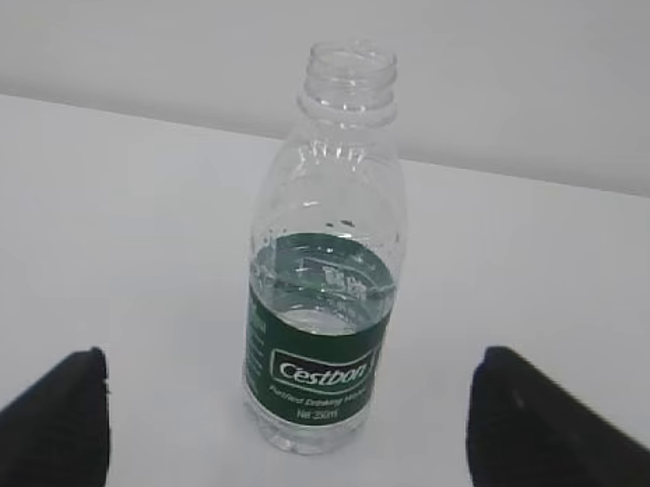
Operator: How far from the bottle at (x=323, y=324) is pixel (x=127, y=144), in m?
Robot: ~0.303 m
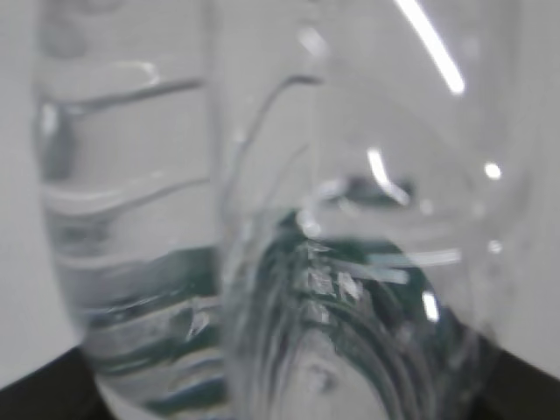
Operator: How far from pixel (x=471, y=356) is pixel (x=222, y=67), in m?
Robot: ~0.283 m
